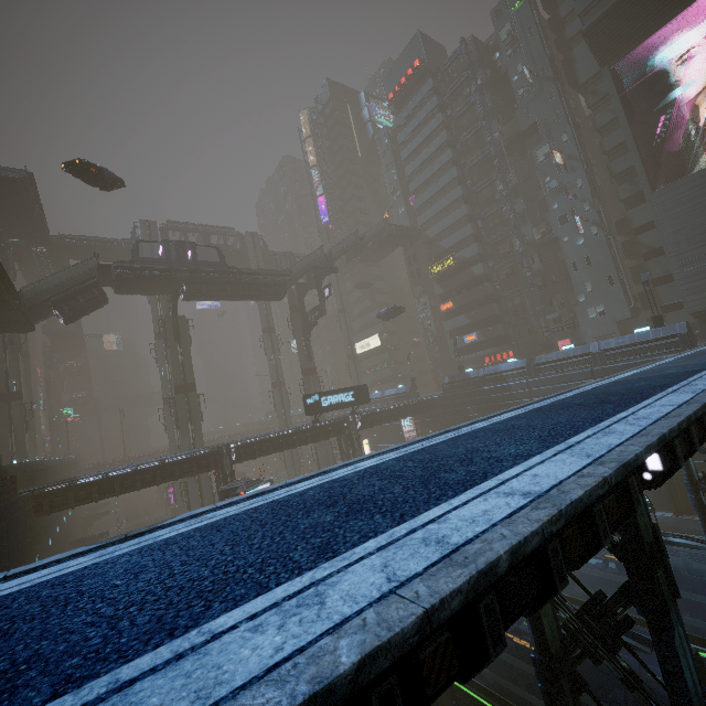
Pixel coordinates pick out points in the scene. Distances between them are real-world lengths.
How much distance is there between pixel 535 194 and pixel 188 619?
178ft

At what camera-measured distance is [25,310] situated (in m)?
29.1

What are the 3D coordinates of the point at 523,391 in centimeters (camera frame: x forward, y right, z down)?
(3603, 1740, 388)

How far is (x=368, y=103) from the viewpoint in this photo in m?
74.9

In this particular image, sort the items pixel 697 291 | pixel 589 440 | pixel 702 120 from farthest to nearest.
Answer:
pixel 702 120
pixel 697 291
pixel 589 440

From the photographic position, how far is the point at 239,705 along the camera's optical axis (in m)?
1.53

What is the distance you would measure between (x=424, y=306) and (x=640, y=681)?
2217 inches

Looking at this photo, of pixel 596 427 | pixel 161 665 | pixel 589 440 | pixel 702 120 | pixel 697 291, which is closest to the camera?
pixel 161 665

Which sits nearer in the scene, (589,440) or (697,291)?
(589,440)

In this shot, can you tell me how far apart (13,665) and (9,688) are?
32cm

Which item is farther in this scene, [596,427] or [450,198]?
[450,198]

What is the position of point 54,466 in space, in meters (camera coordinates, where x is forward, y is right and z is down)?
(37.75, -31.91, 12.09)

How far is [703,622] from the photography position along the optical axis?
13234 mm

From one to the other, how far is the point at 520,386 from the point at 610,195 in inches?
1333

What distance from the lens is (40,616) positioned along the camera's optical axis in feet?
9.70

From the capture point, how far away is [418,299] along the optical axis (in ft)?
202

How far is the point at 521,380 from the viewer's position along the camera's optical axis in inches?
1439

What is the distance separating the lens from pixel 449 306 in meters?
54.4

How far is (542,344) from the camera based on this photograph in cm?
4472

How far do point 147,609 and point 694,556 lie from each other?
102ft

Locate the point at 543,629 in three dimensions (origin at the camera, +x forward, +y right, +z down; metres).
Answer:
(8.31, 4.48, 6.51)

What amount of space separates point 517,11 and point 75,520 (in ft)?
288

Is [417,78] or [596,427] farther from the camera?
[417,78]
